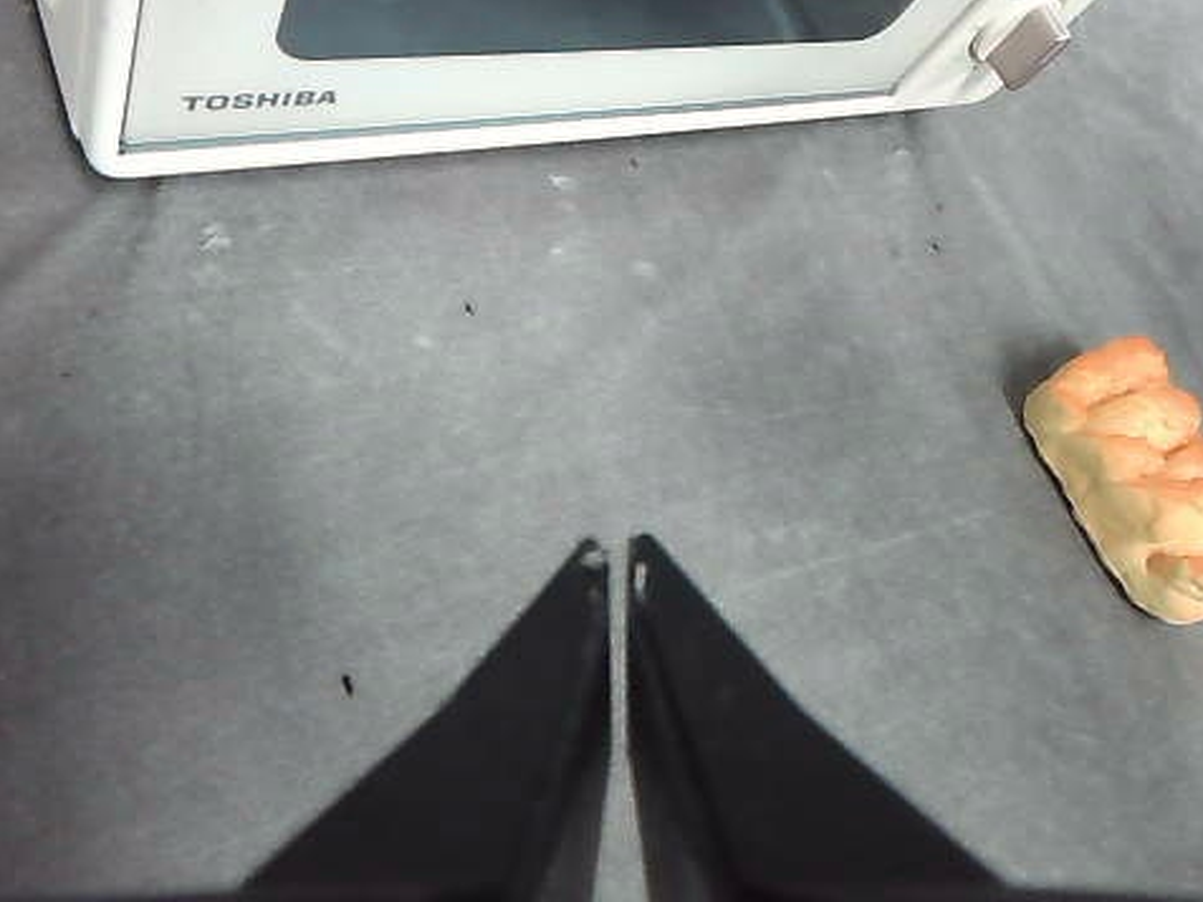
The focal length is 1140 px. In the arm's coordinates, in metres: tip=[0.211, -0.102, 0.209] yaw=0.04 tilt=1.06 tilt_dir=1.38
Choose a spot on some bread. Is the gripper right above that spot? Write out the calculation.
Bread: at (1151, 478)
Where the gripper would land: (321, 865)
Error right in the picture ≈ 0.267 m
Error up in the picture ≈ 0.139 m
Picture right, in the arm's axes = (cos(yaw), sin(yaw)) = (cos(0.04), sin(0.04)) = (0.999, 0.040)
Picture up, in the arm's axes = (-sin(yaw), cos(yaw)) = (-0.040, 0.999)
Move = error right × picture right + error up × picture up = 0.267 × (0.999, 0.040) + 0.139 × (-0.040, 0.999) = (0.261, 0.150) m
Target = tip + move = (0.211, -0.102) + (0.261, 0.150) = (0.472, 0.048) m
Distance to move = √(0.261² + 0.150²) = 0.301 m
Lined up (within 0.02 m)? 0.301 ≥ 0.02, so no
